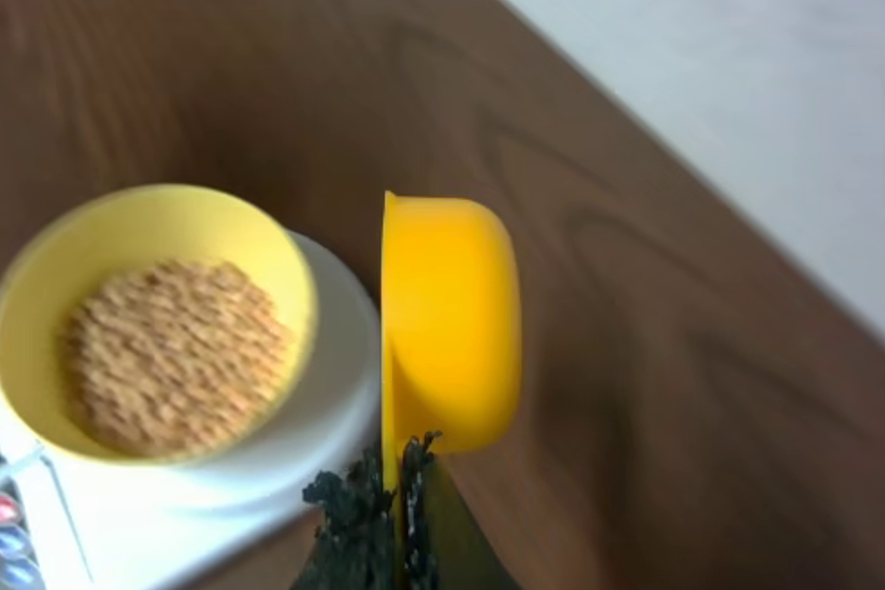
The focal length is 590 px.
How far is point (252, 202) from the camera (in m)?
0.355
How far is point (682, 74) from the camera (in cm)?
38.1
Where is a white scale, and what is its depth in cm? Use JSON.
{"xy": [54, 538], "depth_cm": 23.7}
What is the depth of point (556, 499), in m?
0.286
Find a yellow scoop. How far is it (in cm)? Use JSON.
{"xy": [450, 299], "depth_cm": 11.5}
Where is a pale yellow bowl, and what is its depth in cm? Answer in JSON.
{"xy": [151, 223], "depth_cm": 25.9}
